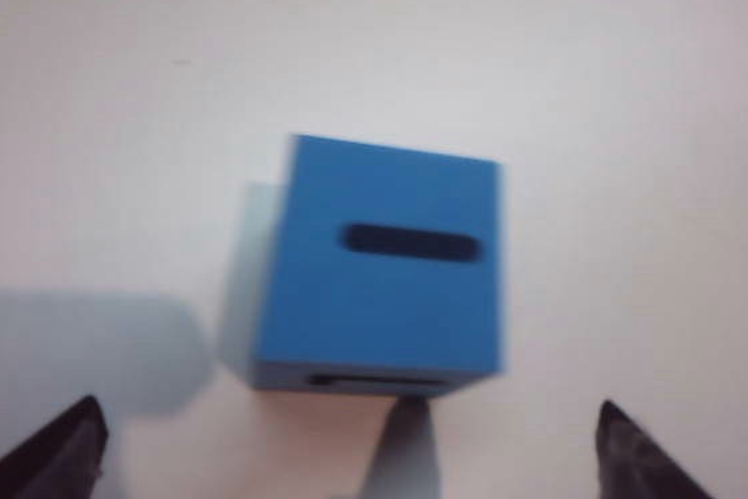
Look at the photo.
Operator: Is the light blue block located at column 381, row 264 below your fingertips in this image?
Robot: no
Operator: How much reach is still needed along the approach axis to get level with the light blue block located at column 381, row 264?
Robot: 3.9 cm
